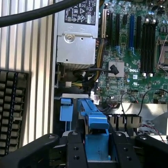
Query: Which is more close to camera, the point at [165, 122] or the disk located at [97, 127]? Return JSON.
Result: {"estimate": "disk located at [97, 127]"}
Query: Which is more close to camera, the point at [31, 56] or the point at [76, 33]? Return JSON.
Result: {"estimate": "point at [76, 33]"}
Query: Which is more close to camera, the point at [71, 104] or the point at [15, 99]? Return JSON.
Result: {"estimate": "point at [71, 104]"}
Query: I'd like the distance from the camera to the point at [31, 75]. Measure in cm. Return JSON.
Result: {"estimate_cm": 37.8}
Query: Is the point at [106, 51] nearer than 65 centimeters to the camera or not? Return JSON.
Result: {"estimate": true}
